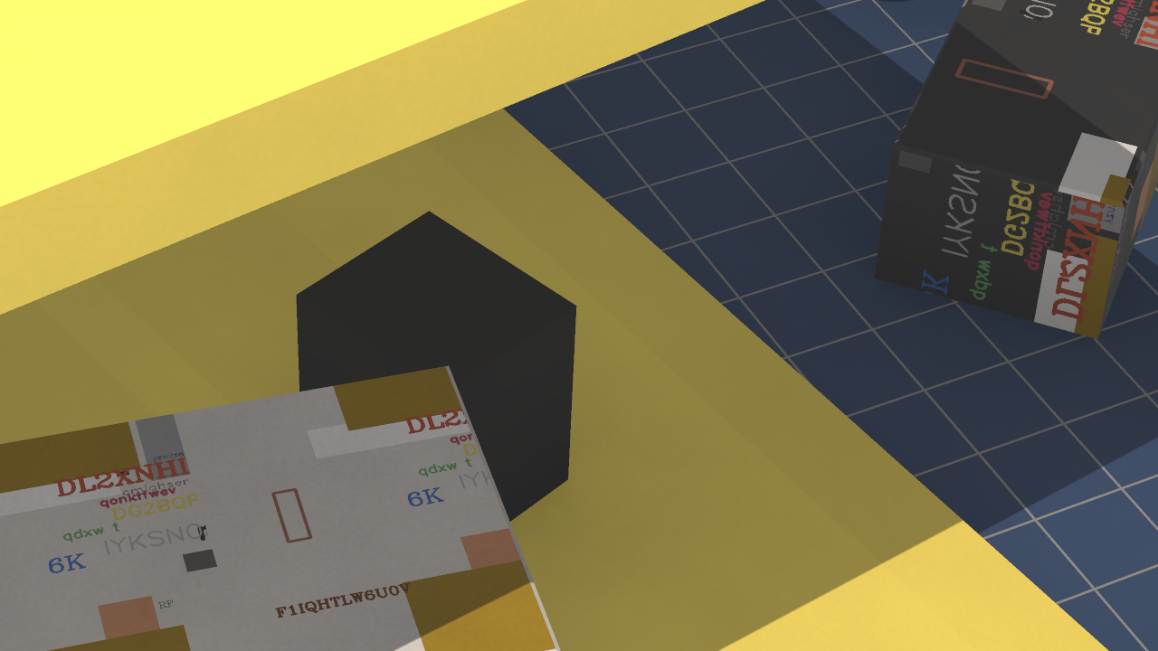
**Of the spot at pixel (1034, 158) and the spot at pixel (371, 649), which is a longer way from the camera?**
The spot at pixel (1034, 158)

**Judging by depth only, is the spot at pixel (519, 214) nearer to the viewer than the spot at pixel (302, 39)?**
No

**Does the spot at pixel (358, 151) lie beyond 5 inches of the camera?**
Yes

**Tell me the distance from the camera to the spot at pixel (754, 97).**
27.1 inches

**What's the camera's distance to the spot at pixel (1049, 415)?**
24.2 inches

